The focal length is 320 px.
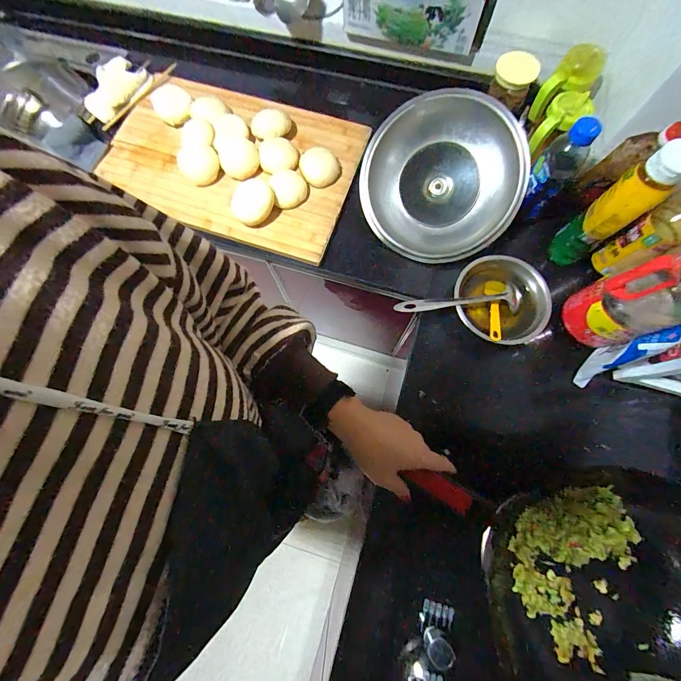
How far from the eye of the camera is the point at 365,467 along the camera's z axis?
364 millimetres

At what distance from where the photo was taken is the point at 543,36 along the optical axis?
0.626m

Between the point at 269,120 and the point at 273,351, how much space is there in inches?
22.90

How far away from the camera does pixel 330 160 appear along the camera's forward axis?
0.671m

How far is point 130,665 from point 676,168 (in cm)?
73.5

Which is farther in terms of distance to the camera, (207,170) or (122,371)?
(207,170)

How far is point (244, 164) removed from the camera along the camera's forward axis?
0.677 meters

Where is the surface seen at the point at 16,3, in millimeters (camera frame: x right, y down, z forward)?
(-788, -820, 786)

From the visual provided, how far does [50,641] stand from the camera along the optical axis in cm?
13.7

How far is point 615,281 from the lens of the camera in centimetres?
47.9

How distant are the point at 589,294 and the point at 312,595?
128.4cm

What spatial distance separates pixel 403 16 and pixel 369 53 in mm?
109

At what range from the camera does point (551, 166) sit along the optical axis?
546 millimetres

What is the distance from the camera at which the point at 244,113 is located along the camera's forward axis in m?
0.724

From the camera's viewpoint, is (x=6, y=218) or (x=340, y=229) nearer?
(x=6, y=218)

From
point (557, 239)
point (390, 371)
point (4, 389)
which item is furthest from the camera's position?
point (390, 371)

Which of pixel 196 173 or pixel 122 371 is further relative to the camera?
pixel 196 173

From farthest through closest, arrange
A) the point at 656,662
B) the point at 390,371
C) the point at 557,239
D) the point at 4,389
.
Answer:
the point at 390,371, the point at 557,239, the point at 656,662, the point at 4,389

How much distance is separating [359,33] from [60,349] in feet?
2.806

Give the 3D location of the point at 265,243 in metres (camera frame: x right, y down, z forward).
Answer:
(-0.151, -0.195, 0.653)

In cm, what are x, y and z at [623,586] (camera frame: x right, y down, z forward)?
(37.6, 32.7, 43.0)

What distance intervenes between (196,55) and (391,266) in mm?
774

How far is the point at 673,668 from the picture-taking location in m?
0.382
